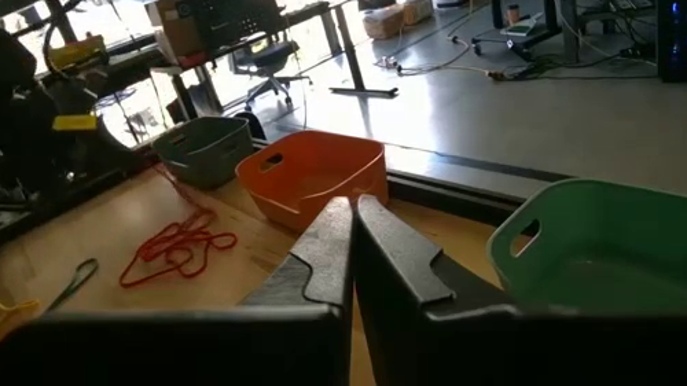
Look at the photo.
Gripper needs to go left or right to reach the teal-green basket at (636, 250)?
right

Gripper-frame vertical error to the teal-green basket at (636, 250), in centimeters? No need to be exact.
10 cm down

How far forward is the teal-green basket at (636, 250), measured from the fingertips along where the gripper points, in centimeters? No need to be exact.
13 cm

